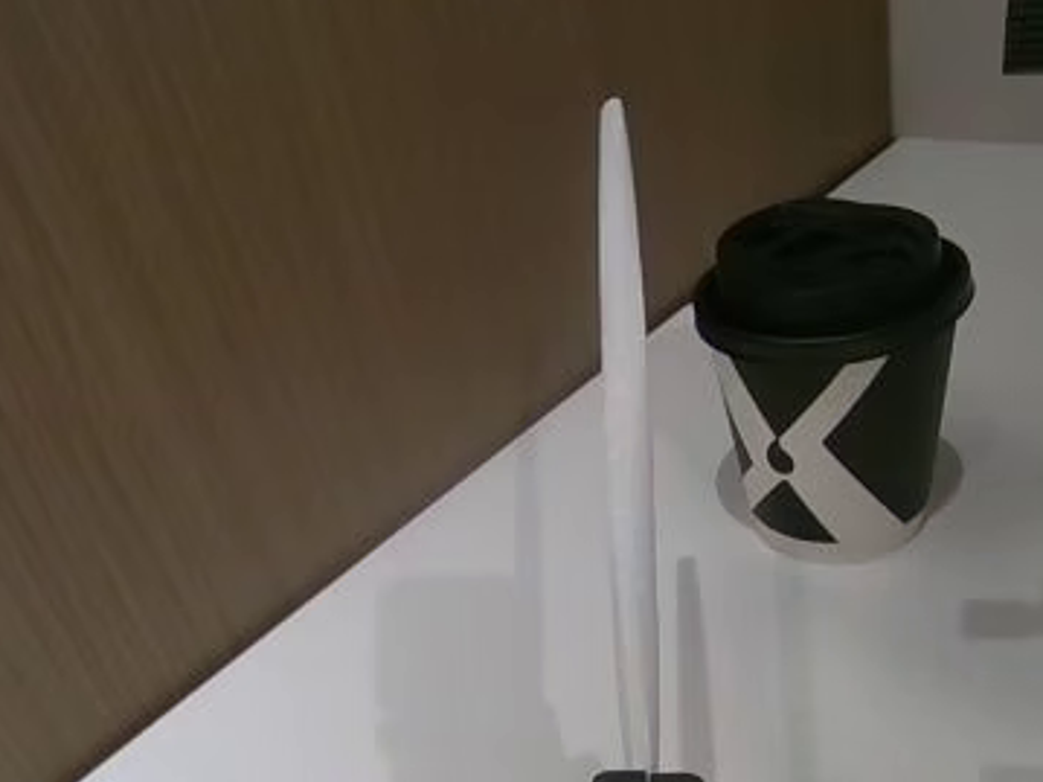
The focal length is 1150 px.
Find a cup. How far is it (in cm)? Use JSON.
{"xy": [829, 297], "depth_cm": 34.8}
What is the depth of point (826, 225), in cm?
38.4
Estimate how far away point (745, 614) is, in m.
0.400
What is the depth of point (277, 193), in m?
0.395
